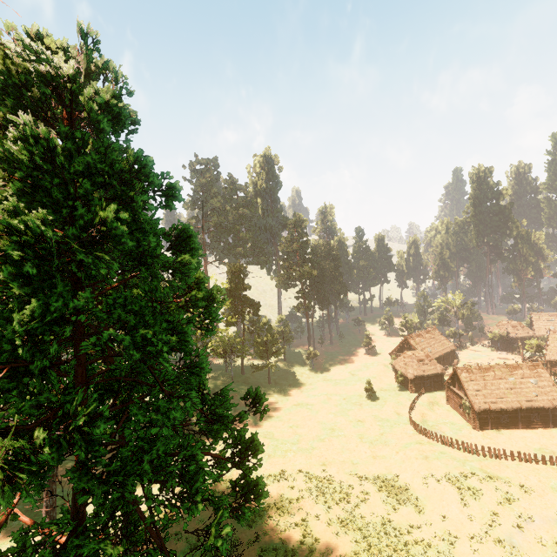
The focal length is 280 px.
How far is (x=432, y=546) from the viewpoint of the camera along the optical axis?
2275cm

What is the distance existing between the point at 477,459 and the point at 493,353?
4730 centimetres

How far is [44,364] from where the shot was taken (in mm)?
6707

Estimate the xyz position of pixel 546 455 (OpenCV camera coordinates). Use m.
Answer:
(32.60, 21.50, 33.81)

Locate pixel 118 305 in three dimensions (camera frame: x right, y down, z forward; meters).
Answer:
(-4.83, 0.83, 8.43)

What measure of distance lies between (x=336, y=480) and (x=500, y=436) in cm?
2522

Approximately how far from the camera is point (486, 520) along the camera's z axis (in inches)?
933

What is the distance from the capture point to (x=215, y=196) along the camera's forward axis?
2953 inches

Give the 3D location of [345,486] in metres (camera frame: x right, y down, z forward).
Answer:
(7.13, 22.31, 29.81)

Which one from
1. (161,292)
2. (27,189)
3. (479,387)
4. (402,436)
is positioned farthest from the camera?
(479,387)

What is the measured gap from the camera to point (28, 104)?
23.7 ft

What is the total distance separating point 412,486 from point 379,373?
1275 inches

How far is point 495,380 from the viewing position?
137ft

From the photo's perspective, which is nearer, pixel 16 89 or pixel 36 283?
pixel 36 283

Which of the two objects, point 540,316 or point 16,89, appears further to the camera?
point 540,316

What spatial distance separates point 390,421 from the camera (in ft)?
137

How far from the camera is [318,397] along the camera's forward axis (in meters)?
52.1

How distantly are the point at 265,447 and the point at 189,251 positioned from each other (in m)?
36.9

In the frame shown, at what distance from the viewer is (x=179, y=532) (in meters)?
25.6

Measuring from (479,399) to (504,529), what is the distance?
20681 mm

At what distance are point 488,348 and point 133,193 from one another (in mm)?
86973

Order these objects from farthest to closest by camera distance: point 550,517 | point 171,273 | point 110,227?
point 550,517 > point 171,273 > point 110,227

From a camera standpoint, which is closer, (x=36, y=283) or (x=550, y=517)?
(x=36, y=283)
